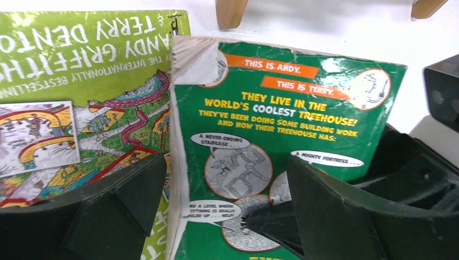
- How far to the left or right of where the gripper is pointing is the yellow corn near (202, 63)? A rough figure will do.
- No yellow corn in view, so I can't say.
